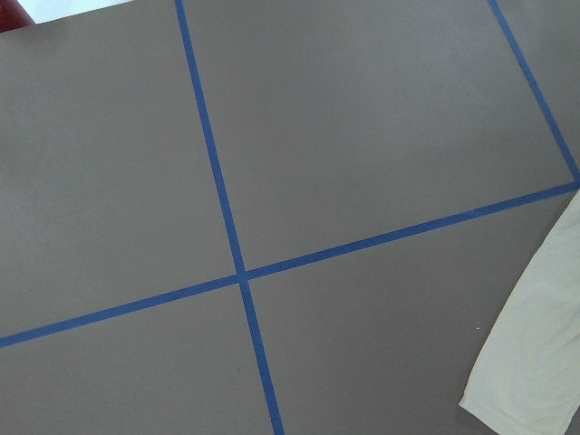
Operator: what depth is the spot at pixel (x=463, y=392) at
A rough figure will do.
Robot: 42 cm
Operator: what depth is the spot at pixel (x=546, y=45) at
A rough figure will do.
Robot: 53 cm
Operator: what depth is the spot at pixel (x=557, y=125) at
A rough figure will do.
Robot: 50 cm
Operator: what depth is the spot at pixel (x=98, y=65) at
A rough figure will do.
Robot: 54 cm
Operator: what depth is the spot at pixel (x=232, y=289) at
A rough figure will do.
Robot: 46 cm
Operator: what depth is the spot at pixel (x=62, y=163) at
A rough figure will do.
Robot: 50 cm
